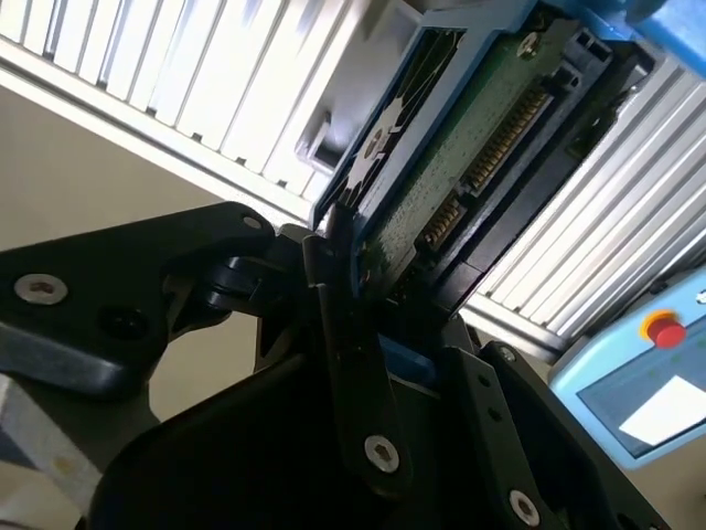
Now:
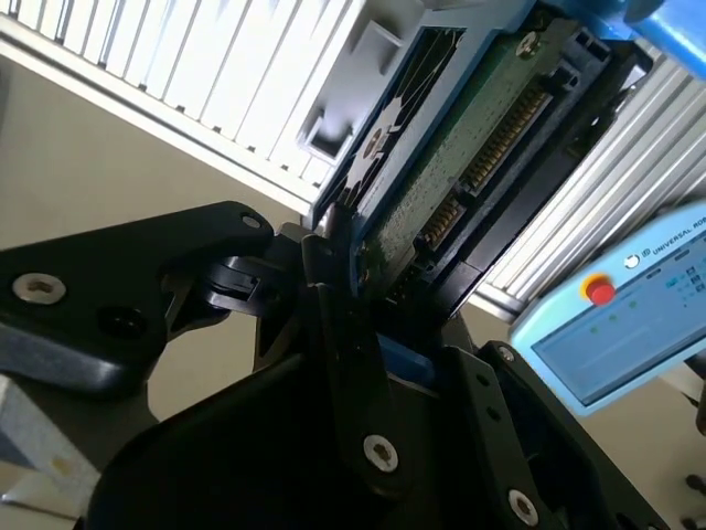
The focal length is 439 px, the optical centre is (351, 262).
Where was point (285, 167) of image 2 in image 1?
[282, 183]
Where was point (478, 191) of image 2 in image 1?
moved
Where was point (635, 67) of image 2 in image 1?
moved
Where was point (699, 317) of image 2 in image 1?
out of view
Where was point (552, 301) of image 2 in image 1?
[605, 342]
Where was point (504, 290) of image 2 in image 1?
[543, 326]
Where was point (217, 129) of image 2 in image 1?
[198, 137]
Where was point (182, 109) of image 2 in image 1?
[154, 113]
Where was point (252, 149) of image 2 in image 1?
[241, 162]
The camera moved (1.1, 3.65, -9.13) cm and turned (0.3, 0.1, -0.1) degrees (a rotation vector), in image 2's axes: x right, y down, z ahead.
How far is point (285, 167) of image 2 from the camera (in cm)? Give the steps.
In image 1: (282, 183)
Lens distortion: small
With the camera's turn undone = (282, 183) rotated by (-0.3, -0.1, 0.1) degrees = (281, 185)
Disparity in y = 185 − 167 = 18 px
Pixels from centre = 185 − 262 = -77 px
Depth = (focal length × move down − pixels from centre × move ahead) ÷ disparity = (439 × 3.65 − (-77) × (-9.13)) ÷ 18 = (1602.35 − 703.01) ÷ 18 = 899.34 ÷ 18 = 50.0 cm
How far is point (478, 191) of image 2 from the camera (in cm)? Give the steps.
In image 1: it moved, so can't triangulate
Depth by eye ≈ 10.6 cm
